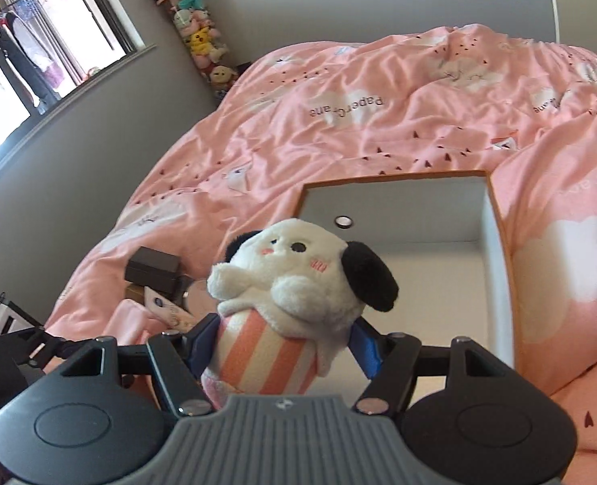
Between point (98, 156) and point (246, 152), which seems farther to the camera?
point (98, 156)

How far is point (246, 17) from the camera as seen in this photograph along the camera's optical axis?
5.511 feet

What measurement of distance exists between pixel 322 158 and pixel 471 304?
355 mm

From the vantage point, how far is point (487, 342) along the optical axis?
0.263 meters

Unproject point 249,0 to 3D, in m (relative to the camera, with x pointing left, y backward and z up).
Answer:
(0.308, -1.563, 1.668)

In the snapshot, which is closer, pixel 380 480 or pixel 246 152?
pixel 380 480

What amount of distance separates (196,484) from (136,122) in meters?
1.952

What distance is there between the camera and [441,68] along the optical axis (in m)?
0.622

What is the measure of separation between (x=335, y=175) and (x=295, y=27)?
1842 mm

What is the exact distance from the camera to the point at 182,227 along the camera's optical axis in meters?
0.485

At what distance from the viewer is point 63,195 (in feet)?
3.815

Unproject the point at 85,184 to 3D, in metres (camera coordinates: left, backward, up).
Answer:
(1.116, -1.284, 0.315)

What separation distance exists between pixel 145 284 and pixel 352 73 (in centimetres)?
64.6

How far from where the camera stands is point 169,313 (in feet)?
1.090

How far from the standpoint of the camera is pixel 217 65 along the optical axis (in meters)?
1.903

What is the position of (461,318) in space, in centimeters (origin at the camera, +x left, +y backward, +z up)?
(-18.3, -29.6, -8.3)

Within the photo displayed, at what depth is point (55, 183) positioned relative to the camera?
1.117 meters

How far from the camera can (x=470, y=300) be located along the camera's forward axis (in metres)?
0.304

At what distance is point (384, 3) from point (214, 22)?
121.8 cm

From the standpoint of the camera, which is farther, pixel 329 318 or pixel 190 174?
pixel 190 174

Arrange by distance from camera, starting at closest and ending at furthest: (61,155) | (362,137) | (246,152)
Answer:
(362,137) → (246,152) → (61,155)

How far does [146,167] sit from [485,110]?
5.839ft

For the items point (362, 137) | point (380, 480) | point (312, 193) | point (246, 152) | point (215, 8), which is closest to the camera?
point (380, 480)
